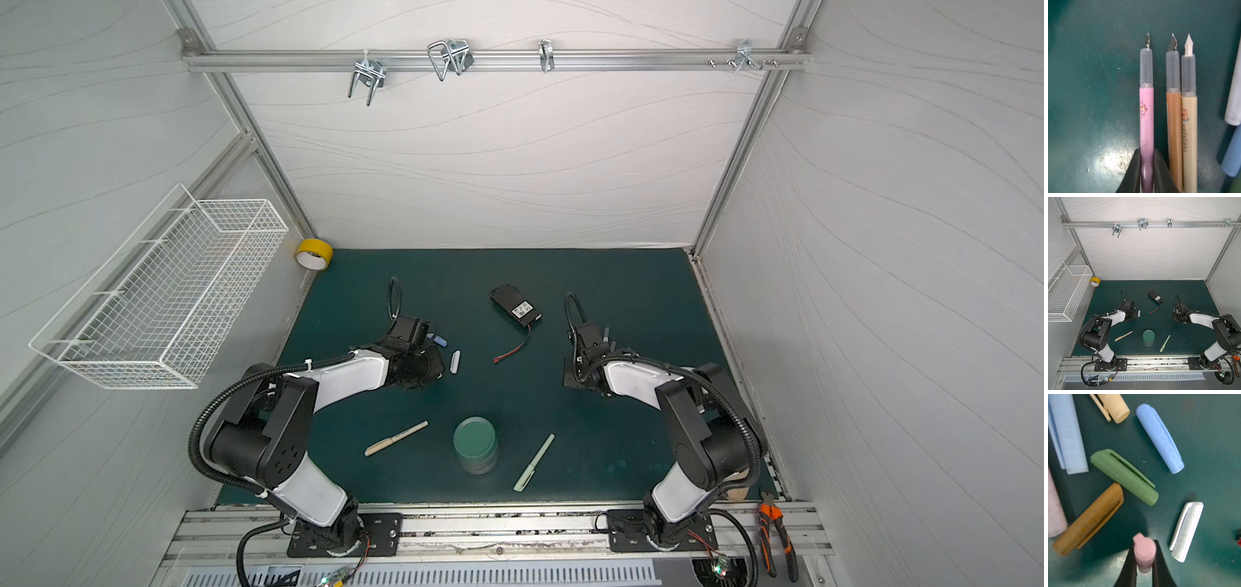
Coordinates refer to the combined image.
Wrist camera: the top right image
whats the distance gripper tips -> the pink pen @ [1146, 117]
about 35mm
